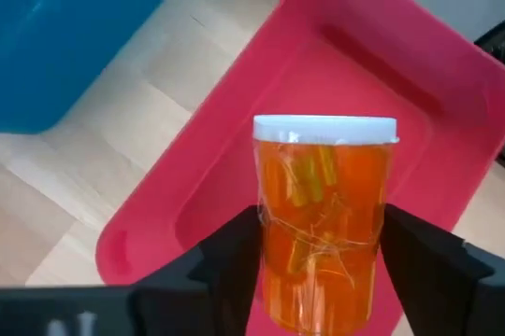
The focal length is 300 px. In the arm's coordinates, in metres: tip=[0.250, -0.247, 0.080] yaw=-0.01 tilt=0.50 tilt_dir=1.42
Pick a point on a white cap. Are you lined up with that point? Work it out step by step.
White cap: at (324, 130)
Where the gripper would land: (324, 218)
Error right in the picture ≈ -0.005 m
Error up in the picture ≈ 0.024 m
Picture right, in the arm's axes = (cos(yaw), sin(yaw)) = (cos(-0.01), sin(-0.01)) = (1.000, -0.010)
Picture up, in the arm's axes = (-sin(yaw), cos(yaw)) = (0.010, 1.000)
Move = error right × picture right + error up × picture up = -0.005 × (1.000, -0.010) + 0.024 × (0.010, 1.000) = (-0.005, 0.024) m
New position = tip + move = (0.250, -0.247) + (-0.005, 0.024) = (0.245, -0.223) m
Distance to move = √((-0.005)² + 0.024²) = 0.025 m
Lined up (within 0.02 m)? 0.025 ≥ 0.02, so no
